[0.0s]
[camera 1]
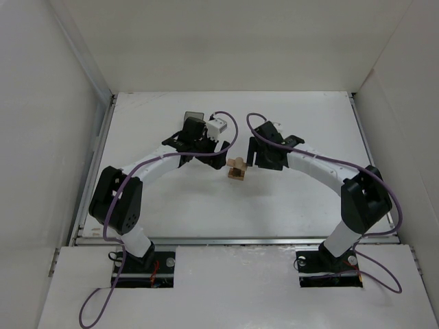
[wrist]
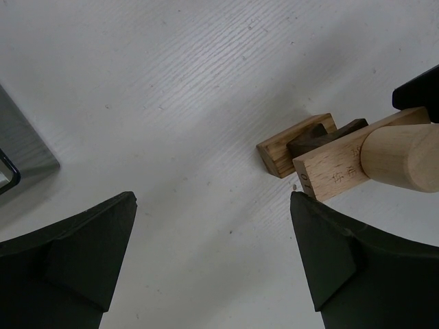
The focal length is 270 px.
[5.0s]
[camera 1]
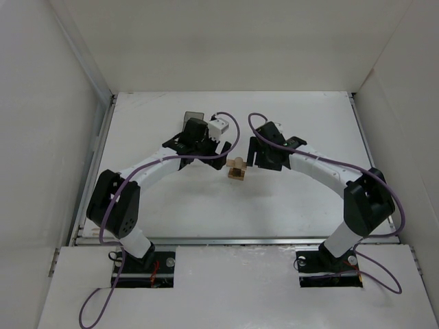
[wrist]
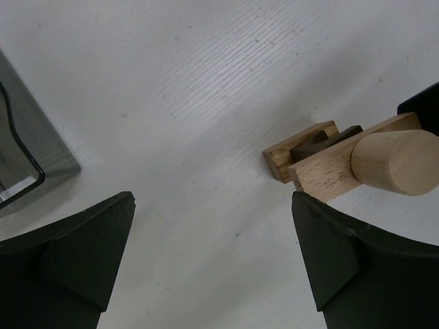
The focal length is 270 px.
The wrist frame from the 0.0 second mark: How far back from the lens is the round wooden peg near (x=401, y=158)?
About 11.1 centimeters.
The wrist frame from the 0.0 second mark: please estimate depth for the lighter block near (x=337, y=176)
About 13.7 centimeters.
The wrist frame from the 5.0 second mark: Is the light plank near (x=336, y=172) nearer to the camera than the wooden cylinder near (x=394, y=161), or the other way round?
The wooden cylinder.
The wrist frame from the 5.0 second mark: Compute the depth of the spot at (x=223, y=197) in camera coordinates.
About 24.5 centimeters.
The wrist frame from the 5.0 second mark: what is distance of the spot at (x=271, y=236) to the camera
About 25.1 centimeters.
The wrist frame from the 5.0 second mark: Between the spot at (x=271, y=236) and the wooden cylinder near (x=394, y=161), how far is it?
About 15.4 centimeters.
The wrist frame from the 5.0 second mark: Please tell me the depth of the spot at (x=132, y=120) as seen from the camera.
About 23.4 centimeters.
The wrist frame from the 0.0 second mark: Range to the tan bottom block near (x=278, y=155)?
About 20.7 centimeters.
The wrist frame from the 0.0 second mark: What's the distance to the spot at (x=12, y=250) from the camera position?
About 7.2 centimeters.
